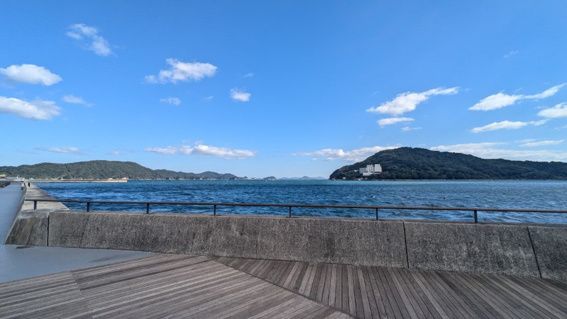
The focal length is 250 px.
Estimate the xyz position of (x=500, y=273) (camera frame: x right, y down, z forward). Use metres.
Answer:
(4.58, 2.41, 5.38)

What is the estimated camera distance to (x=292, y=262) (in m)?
6.16

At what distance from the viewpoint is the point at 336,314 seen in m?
3.74

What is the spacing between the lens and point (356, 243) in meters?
6.09

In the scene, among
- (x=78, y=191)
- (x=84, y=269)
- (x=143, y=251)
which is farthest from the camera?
(x=78, y=191)

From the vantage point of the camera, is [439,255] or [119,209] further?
[119,209]

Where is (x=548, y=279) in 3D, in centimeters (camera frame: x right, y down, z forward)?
(533, 242, 512)

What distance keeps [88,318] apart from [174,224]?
3.51 m

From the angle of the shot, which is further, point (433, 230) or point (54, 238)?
point (54, 238)

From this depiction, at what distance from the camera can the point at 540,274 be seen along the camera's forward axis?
5215 millimetres

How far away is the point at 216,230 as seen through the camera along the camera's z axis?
22.3ft

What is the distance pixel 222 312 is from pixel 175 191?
6808 cm

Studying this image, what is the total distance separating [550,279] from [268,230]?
19.5 feet

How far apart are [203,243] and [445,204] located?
3764 cm

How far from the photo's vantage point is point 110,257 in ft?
21.0

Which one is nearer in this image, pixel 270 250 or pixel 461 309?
pixel 461 309

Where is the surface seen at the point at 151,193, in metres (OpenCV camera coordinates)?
(-28.18, 7.33, 54.44)

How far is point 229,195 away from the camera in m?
50.1

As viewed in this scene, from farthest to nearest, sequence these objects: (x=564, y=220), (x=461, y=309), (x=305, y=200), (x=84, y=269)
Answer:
1. (x=305, y=200)
2. (x=564, y=220)
3. (x=84, y=269)
4. (x=461, y=309)

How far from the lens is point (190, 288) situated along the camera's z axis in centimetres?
455

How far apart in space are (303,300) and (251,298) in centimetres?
86

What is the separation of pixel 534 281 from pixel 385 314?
364 centimetres

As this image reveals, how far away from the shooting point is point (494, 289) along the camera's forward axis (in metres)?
4.66
